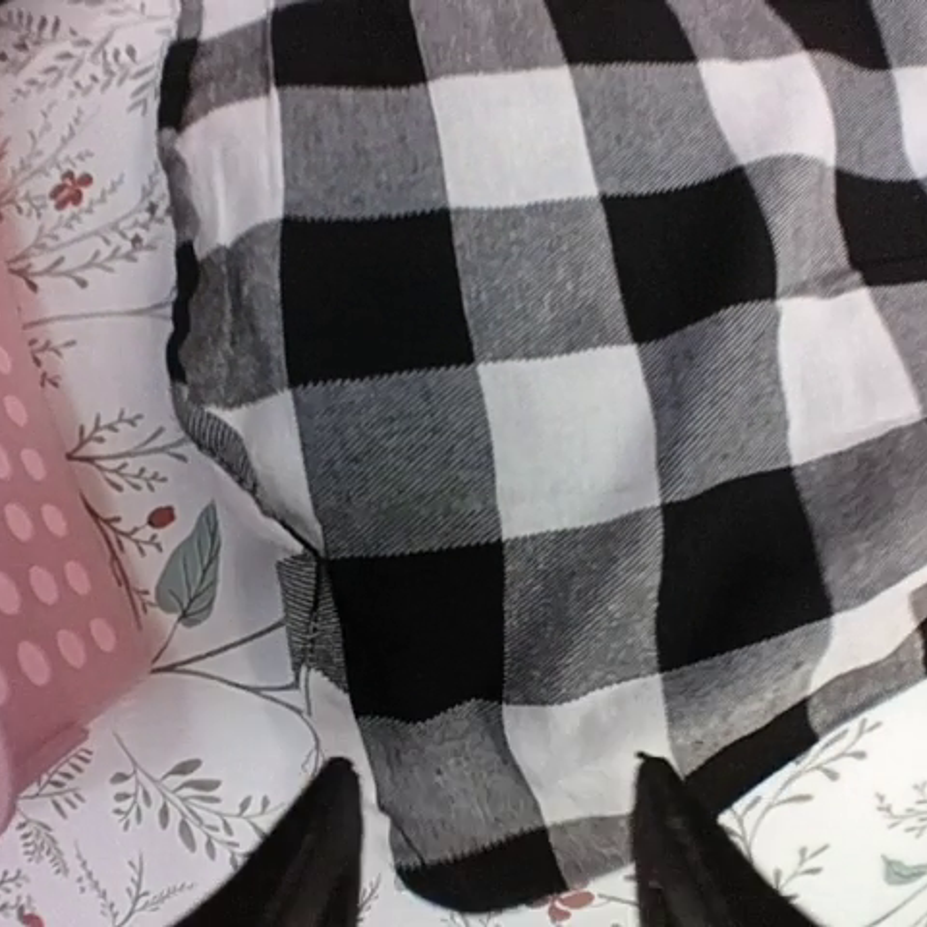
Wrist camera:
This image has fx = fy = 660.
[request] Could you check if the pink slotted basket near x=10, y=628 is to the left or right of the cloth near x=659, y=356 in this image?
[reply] left
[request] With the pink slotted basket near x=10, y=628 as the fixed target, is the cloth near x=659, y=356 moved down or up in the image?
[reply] down
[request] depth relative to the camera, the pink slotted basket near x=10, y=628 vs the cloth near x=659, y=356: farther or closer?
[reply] closer
